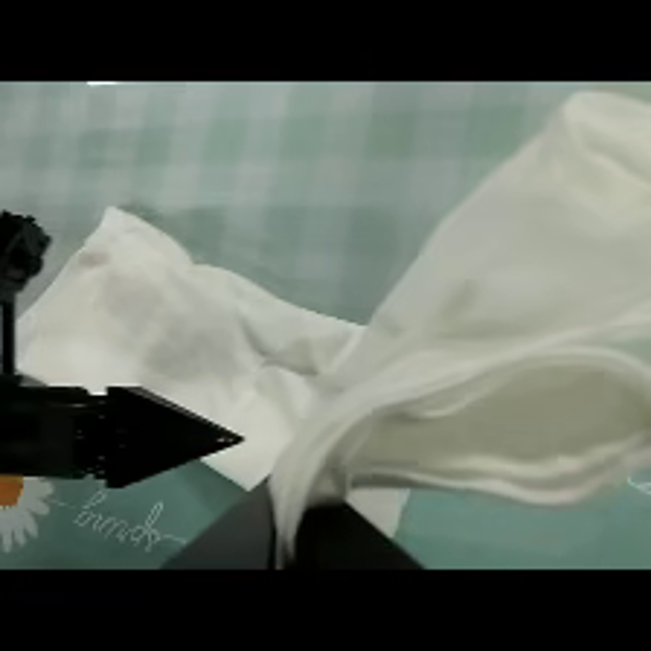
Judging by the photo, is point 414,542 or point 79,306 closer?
point 414,542

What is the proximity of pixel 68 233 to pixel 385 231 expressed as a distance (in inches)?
13.03

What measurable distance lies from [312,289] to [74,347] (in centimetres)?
24.9

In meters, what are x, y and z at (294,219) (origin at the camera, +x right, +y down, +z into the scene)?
(0.010, -0.116, 0.541)

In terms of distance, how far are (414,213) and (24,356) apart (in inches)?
15.78

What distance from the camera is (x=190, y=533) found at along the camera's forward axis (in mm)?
546

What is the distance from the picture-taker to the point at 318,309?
1.707 ft

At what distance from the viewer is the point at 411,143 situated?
50.7cm

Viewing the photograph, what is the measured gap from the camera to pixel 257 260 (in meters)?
0.55

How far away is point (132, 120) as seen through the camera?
64.6cm

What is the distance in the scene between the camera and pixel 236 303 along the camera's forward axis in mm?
555

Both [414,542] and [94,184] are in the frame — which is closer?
[414,542]

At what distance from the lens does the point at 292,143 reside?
55.6cm

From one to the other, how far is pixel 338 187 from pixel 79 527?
37.4 centimetres

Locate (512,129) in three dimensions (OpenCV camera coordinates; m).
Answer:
(0.163, -0.165, 0.473)

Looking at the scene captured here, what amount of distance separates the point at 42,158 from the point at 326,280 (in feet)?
1.21

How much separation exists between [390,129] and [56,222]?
1.148 ft

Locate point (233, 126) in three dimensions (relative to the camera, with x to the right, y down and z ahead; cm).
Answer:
(-4.3, -20.8, 58.7)

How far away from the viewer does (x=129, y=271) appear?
0.61m

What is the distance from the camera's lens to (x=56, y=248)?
2.183 ft
